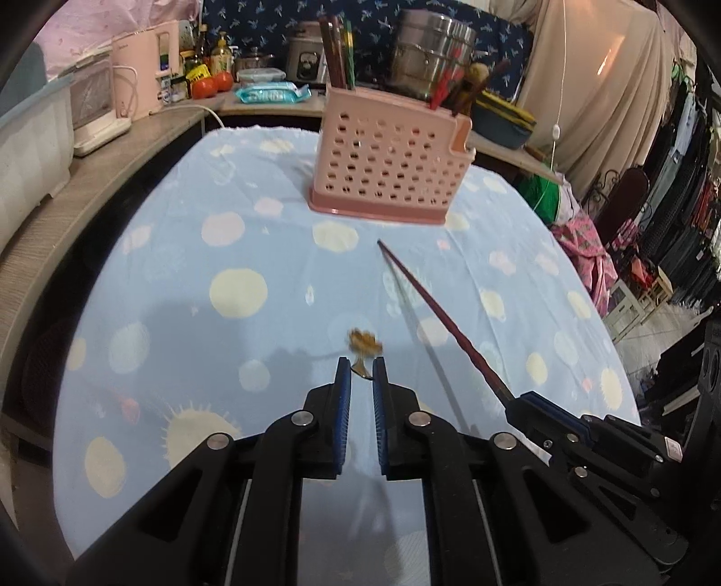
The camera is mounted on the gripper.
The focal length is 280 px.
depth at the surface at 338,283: 25 centimetres.
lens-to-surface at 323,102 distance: 62 centimetres.
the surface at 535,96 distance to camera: 80 centimetres.
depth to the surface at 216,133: 42 centimetres.
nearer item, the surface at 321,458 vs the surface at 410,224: The surface at 321,458.
